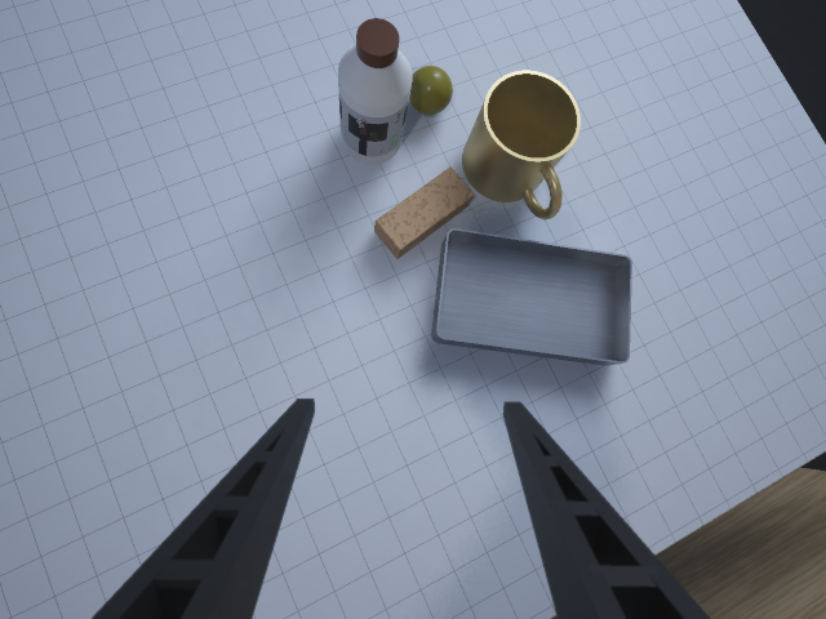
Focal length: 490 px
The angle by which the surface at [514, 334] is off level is 0°.
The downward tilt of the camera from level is 77°.
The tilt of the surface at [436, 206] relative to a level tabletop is 0°.
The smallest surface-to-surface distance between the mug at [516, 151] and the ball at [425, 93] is 33 mm.
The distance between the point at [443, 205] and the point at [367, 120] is 96 mm.
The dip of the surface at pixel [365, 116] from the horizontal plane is 90°.
